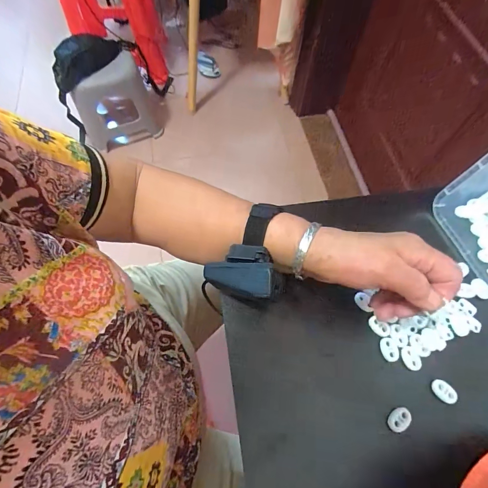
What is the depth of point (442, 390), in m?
0.281
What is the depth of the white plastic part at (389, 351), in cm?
30.0
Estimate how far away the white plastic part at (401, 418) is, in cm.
27.4
